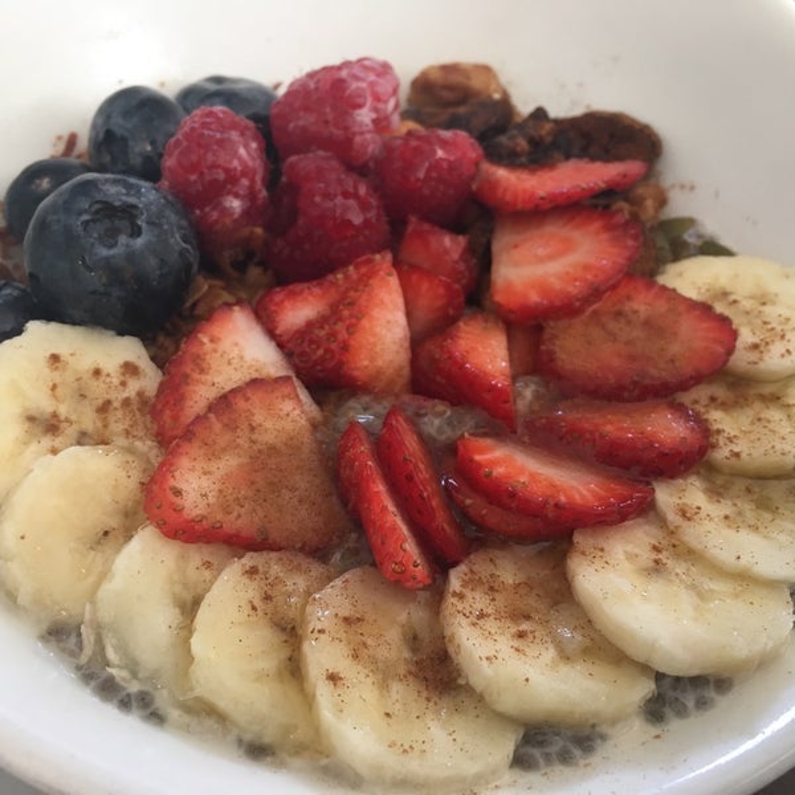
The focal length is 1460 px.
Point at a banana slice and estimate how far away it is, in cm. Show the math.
Location: (398, 689)
Opposite edges: (321, 591), (472, 785)
Span in pixels = sqrt((472 - 321)**2 + (785 - 591)**2) = 246 px
Actual span ~ 2.8 cm
Depth = focal length * actual span / span in pixels = 1460 * 2.8 / 246 = 16.6 cm
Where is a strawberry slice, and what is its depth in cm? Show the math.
Location: (248, 475)
Opposite edges: (150, 480), (327, 475)
Span in pixels = sqrt((327 - 150)**2 + (480 - 475)**2) = 177 px
Actual span ~ 2.2 cm
Depth = focal length * actual span / span in pixels = 1460 * 2.2 / 177 = 18.1 cm
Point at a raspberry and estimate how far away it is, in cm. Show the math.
Location: (220, 180)
Opposite edges: (203, 107), (236, 259)
Span in pixels = sqrt((236 - 203)**2 + (259 - 107)**2) = 156 px
Actual span ~ 2.2 cm
Depth = focal length * actual span / span in pixels = 1460 * 2.2 / 156 = 20.6 cm
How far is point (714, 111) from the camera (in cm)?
23.4
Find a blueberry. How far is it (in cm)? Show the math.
Location: (110, 253)
Opposite edges: (24, 241), (196, 266)
Span in pixels = sqrt((196 - 24)**2 + (266 - 241)**2) = 174 px
Actual span ~ 2.3 cm
Depth = focal length * actual span / span in pixels = 1460 * 2.3 / 174 = 19.3 cm
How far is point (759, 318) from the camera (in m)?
0.203
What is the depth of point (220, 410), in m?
0.181
